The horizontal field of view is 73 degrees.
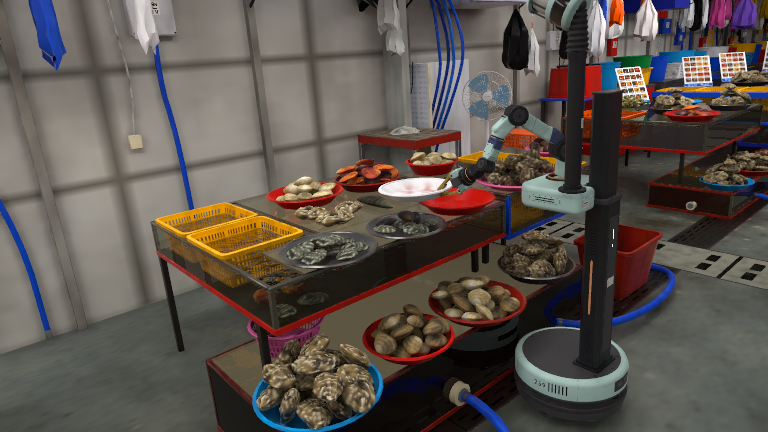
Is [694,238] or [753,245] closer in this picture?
[753,245]

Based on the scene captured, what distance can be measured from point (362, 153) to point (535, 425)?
259.4cm

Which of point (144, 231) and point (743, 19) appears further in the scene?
point (743, 19)

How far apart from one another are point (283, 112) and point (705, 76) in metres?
5.411

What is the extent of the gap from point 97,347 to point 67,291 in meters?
0.392

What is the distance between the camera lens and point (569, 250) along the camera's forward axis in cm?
361.3

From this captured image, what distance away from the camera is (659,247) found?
3708mm

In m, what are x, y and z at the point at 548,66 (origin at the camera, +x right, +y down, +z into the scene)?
(1.777, -1.615, 5.617)

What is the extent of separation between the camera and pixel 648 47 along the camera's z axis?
23.033 feet

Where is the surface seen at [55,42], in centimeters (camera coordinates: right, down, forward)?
(-145.7, -76.9, 230.6)

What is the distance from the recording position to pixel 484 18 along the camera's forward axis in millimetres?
4806

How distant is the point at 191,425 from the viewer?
82.86 inches

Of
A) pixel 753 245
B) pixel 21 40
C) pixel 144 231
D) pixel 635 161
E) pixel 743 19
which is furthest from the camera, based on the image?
pixel 743 19

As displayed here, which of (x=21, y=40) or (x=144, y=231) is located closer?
(x=21, y=40)

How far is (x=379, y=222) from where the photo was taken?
210.8 cm

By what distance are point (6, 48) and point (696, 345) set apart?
3.562 m

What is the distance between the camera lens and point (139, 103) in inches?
117.92

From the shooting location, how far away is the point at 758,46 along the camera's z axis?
8.922 meters

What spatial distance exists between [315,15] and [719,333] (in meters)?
3.091

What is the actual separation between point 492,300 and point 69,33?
2525 millimetres

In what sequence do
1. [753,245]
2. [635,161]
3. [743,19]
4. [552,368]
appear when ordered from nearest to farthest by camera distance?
[552,368] < [753,245] < [635,161] < [743,19]

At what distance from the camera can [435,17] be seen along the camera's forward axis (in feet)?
13.408

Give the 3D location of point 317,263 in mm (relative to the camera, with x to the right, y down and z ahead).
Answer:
(-230, 164, 1800)
